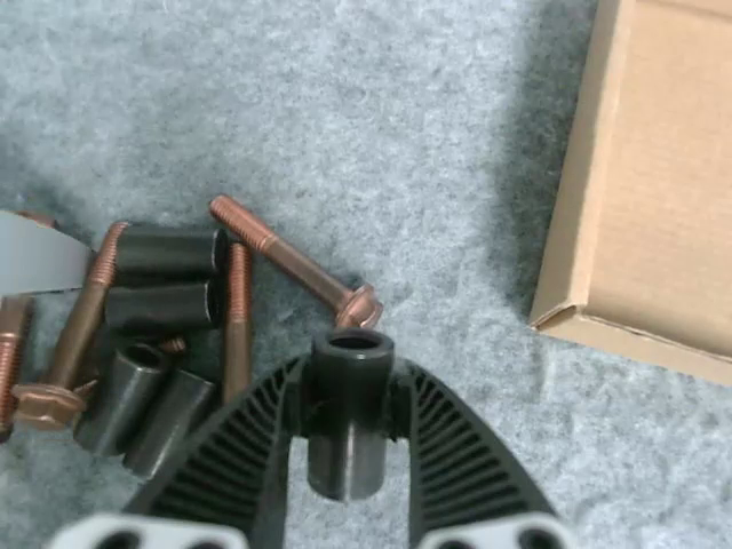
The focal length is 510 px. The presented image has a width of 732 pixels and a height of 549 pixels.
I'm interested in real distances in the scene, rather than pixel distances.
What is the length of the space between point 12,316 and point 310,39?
0.493 ft

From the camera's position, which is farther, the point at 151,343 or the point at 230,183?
the point at 230,183

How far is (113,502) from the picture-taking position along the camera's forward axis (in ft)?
0.551

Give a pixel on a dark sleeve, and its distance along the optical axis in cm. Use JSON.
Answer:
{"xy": [349, 429], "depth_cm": 12.0}

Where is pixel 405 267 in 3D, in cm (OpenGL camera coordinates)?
(0.9, 0.3, -18.6)

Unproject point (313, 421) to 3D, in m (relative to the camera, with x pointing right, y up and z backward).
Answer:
(-0.016, -0.035, -0.122)

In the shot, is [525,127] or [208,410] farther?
[525,127]

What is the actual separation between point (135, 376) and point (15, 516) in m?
0.066

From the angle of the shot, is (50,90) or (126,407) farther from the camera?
(50,90)

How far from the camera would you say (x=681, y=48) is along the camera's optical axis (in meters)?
0.208

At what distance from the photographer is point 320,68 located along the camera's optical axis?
20.8 centimetres

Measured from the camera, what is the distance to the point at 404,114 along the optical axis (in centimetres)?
20.3

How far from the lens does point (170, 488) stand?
81mm

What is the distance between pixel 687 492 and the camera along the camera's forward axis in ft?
0.546

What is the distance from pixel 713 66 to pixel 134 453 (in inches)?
9.97

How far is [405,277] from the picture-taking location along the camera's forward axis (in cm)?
18.6

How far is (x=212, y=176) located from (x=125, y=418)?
91mm

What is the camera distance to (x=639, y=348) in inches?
6.24
